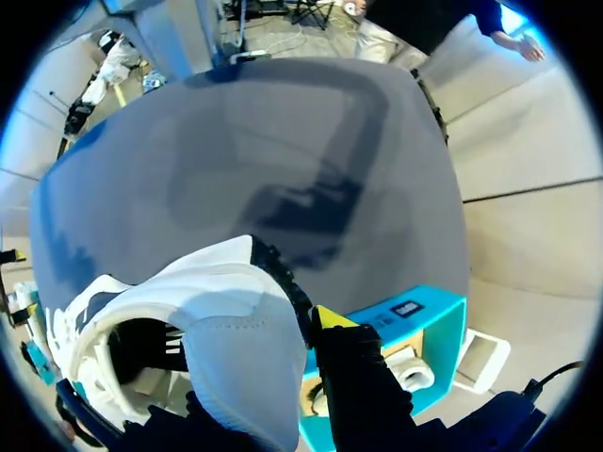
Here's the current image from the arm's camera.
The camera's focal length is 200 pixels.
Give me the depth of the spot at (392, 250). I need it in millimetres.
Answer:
Approximately 398 millimeters.
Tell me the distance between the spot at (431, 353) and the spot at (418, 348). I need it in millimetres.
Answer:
Approximately 45 millimeters.
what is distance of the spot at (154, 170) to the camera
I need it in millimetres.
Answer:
Approximately 327 millimeters.
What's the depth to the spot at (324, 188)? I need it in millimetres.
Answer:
Approximately 379 millimeters.
